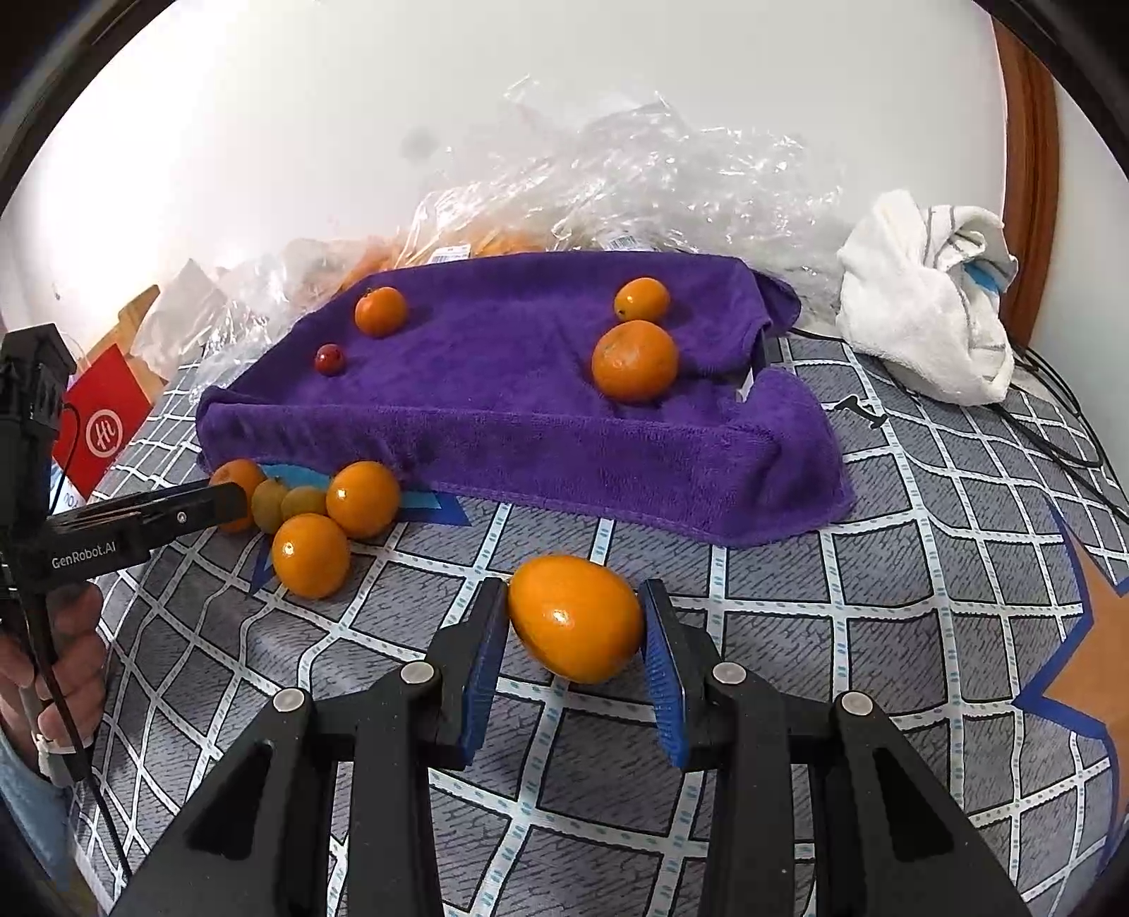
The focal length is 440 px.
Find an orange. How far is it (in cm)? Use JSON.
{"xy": [636, 355], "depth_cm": 18.6}
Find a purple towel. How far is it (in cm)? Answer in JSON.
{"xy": [449, 386], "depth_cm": 23.5}
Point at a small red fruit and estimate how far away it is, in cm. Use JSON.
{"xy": [331, 357], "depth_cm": 26.4}
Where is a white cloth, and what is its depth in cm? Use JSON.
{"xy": [915, 300], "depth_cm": 16.8}
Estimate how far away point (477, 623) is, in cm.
9.1
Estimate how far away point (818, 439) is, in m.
0.135
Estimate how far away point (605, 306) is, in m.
0.282
